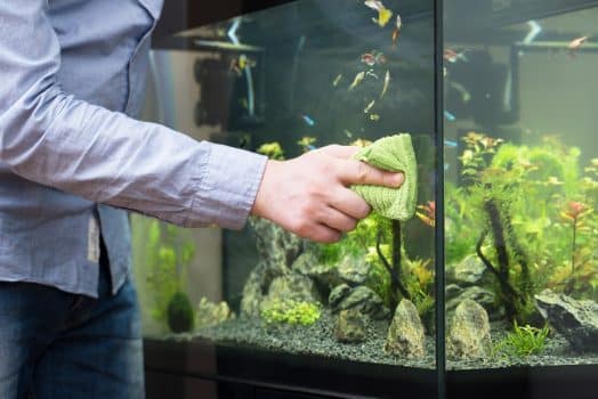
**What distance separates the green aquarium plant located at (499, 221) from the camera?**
2.04 meters or so.

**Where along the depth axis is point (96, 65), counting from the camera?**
I'd say 1.75 meters.

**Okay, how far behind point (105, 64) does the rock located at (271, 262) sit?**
Approximately 0.61 meters.

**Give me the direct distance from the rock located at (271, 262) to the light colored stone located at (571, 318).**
About 0.59 meters, straight-line.

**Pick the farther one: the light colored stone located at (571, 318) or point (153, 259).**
Point (153, 259) sits farther back.

